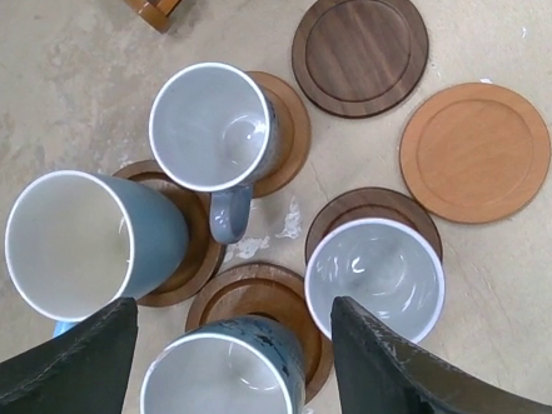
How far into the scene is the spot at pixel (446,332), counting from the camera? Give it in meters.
0.323
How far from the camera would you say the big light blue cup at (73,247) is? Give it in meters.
0.315
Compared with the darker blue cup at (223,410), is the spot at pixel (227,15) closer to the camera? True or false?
false
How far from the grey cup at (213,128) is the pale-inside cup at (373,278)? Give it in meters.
0.145
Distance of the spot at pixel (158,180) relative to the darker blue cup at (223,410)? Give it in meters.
0.168
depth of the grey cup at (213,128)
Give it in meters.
0.326
